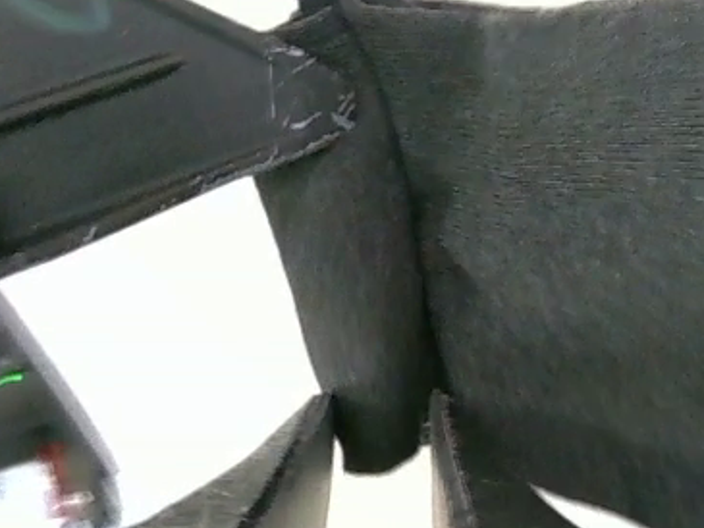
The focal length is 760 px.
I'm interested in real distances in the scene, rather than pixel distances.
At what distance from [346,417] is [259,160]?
5.3 centimetres

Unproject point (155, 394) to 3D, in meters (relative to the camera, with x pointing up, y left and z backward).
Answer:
(-0.056, 0.084, -0.329)

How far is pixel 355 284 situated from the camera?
15.0cm

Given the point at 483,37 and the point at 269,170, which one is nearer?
the point at 483,37

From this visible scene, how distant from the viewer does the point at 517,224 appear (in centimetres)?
13.2

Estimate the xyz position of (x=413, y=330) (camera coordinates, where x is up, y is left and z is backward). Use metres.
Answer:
(-0.013, -0.012, -0.150)

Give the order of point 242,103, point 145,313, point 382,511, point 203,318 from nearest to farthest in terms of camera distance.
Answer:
point 242,103
point 382,511
point 203,318
point 145,313

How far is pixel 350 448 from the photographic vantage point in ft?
0.509

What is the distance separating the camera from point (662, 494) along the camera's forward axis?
12.1cm

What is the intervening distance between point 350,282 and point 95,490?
331 millimetres

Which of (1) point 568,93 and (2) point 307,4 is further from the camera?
(2) point 307,4

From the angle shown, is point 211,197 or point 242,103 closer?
point 242,103

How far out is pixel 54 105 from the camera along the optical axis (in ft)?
0.429

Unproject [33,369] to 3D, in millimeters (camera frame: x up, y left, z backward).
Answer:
(-65, 193, -471)

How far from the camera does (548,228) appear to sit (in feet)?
0.417

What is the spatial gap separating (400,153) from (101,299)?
9.61 inches

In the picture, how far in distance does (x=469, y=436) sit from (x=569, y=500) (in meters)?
0.033

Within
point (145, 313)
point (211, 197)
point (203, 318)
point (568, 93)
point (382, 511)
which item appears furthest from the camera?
point (145, 313)

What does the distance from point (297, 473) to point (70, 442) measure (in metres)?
0.376

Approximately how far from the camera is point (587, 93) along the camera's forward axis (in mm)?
119

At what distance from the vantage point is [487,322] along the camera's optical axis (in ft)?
0.465

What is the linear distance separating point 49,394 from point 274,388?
26.9cm

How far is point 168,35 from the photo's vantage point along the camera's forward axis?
5.46 inches
